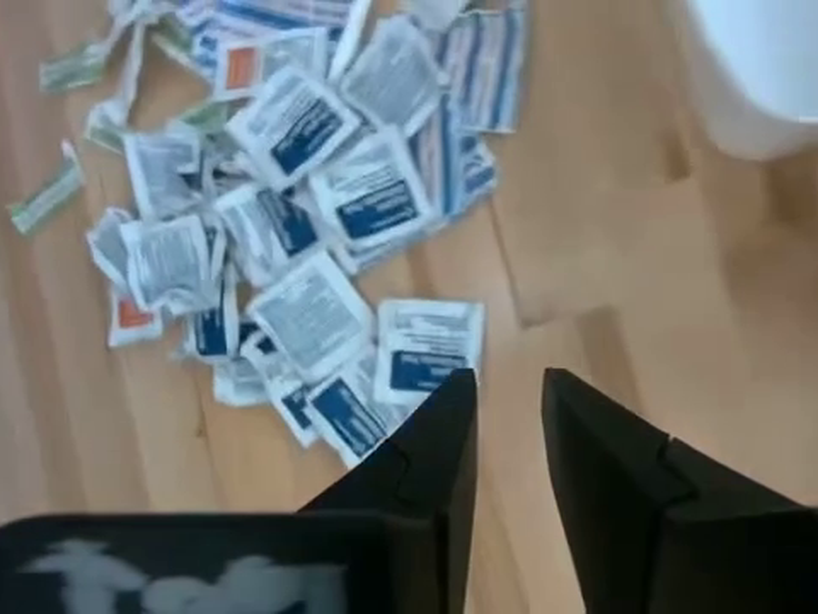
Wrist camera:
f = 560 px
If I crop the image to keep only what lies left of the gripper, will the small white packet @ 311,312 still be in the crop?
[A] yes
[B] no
A
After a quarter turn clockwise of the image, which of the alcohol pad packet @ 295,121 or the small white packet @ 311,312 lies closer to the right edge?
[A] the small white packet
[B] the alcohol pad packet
B
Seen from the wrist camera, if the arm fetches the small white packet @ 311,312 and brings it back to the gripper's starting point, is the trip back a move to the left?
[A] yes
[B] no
B
